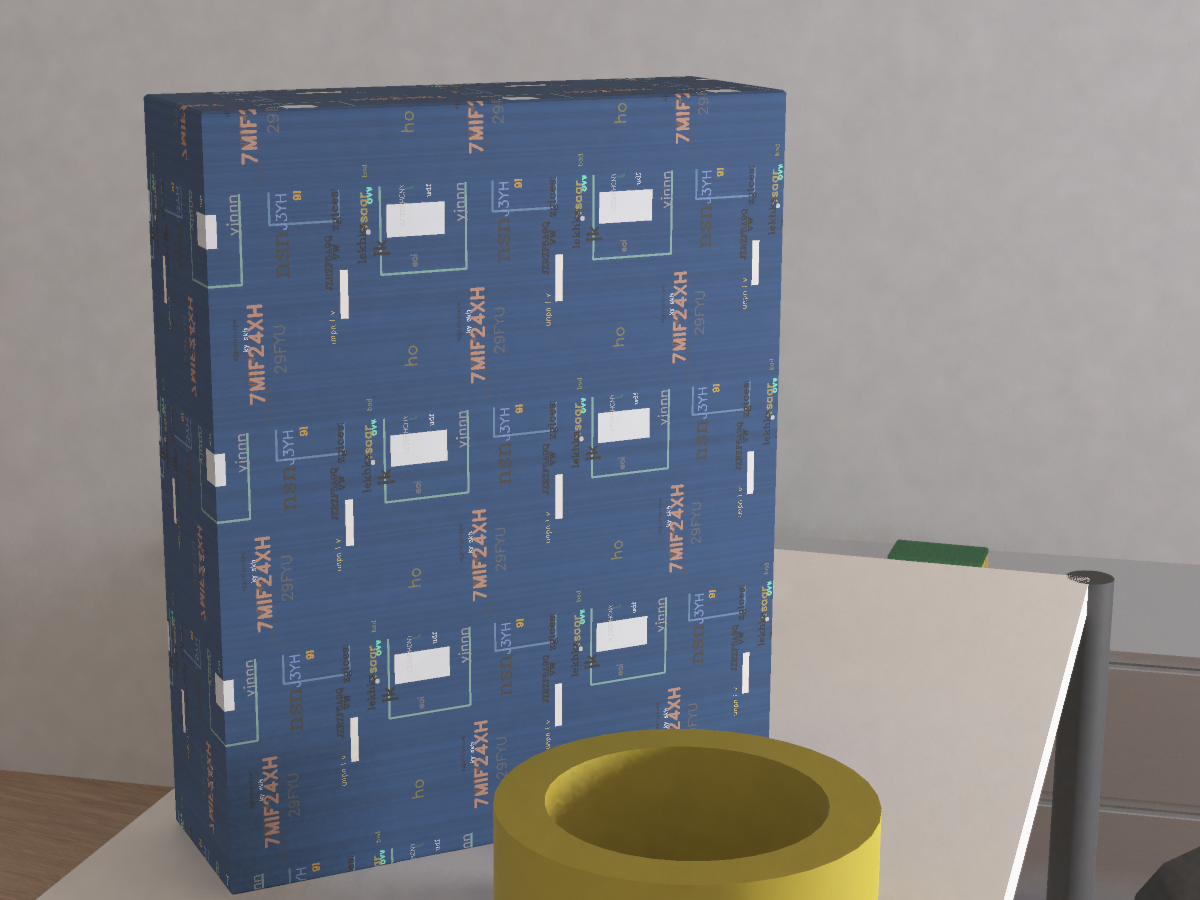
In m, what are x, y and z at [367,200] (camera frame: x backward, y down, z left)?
(-0.601, -0.069, 0.064)

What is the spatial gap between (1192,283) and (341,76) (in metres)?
1.291

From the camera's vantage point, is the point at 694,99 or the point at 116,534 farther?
the point at 116,534

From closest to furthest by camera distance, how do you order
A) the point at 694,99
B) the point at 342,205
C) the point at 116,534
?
the point at 342,205
the point at 694,99
the point at 116,534

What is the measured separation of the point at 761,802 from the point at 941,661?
9.17 inches

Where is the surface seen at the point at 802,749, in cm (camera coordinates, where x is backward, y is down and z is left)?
(-61.5, 8.5, -5.7)

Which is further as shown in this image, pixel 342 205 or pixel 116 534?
pixel 116 534

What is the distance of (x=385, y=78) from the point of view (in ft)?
10.738

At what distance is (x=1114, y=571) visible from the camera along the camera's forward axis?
7.687 ft

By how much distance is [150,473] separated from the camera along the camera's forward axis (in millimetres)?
3520

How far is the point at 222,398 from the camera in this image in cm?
59.5

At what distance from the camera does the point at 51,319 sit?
11.463 ft

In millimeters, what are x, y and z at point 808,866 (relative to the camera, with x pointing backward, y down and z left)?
(-540, 104, -52)

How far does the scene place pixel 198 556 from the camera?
62.4 cm

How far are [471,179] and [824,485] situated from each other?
268.6 centimetres

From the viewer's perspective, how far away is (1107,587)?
0.926 m

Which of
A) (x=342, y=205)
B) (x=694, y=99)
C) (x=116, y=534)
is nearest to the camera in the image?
(x=342, y=205)

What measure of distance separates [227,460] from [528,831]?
0.133m

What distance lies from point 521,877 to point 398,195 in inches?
7.49

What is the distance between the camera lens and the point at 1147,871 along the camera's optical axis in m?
2.127

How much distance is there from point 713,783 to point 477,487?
11.0 centimetres

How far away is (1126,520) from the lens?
3.179 m
